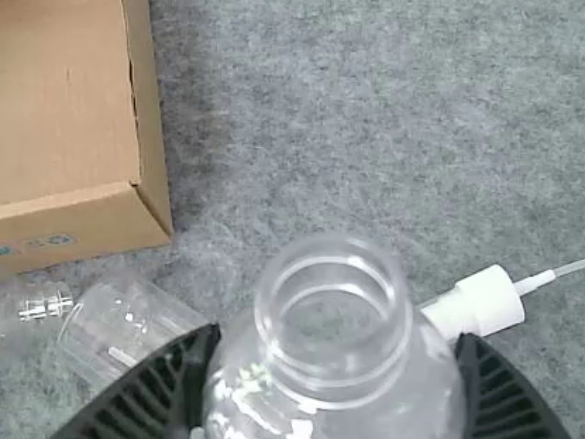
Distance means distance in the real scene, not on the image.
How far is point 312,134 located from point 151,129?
0.077 metres

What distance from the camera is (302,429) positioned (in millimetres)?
107

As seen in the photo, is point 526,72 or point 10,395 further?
point 526,72

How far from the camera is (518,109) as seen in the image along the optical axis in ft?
1.005

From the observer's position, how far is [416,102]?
312mm

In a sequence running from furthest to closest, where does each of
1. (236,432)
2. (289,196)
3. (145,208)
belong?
(289,196)
(145,208)
(236,432)

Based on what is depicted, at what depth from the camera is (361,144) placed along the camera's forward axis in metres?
0.303

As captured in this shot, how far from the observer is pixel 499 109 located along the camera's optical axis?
30.7 centimetres

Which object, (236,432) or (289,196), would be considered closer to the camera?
(236,432)

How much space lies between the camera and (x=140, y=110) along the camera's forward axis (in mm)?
264

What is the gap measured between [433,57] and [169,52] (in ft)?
0.444

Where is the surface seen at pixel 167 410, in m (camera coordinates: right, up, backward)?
(-0.021, -0.032, -0.106)

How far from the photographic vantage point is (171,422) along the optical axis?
10.3cm

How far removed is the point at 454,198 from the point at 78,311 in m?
0.172

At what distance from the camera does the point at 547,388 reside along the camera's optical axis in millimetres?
249

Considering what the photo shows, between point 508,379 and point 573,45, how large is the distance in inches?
10.17

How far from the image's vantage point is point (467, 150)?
0.298m

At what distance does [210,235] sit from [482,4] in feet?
0.613

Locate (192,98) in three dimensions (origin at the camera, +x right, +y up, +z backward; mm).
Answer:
(-50, 61, -321)

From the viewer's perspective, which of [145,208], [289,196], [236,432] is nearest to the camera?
[236,432]

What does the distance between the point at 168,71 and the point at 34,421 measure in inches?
7.05

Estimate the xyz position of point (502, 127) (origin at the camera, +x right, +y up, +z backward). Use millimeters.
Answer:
(99, 43, -302)
